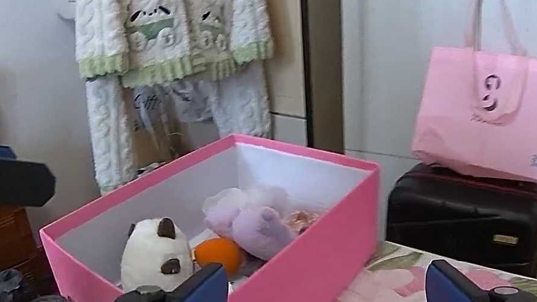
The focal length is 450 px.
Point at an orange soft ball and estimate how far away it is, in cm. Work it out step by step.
Location: (216, 249)
Edge pixels: (196, 246), (242, 262)
Apparent span = √((242 − 196)² + (262 − 246)²) = 49 px
Actual span ≈ 4.8 cm
Distance = focal length × actual span ÷ apparent span = 450 × 4.8 ÷ 49 = 44.1 cm
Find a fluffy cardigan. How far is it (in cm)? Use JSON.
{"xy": [159, 15], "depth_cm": 100.0}
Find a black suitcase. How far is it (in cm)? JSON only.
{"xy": [490, 222], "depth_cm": 86.9}
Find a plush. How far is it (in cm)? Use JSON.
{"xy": [156, 257], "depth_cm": 37.3}
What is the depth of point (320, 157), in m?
0.497
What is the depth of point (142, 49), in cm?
100.6
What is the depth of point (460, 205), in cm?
90.2
